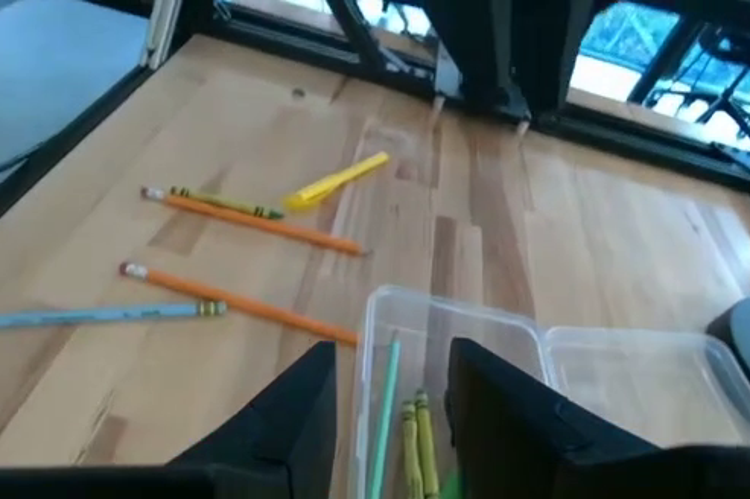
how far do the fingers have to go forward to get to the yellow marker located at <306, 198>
32.1 centimeters
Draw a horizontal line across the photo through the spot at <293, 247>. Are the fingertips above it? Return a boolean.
False
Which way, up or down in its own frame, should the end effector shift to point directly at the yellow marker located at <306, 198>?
Down
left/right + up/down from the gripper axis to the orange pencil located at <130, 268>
Left: 15.7 centimeters, down: 5.7 centimeters
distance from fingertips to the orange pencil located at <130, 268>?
27.5 centimeters
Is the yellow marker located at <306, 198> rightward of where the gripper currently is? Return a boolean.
False
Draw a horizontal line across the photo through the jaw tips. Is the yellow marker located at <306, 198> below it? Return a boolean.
False
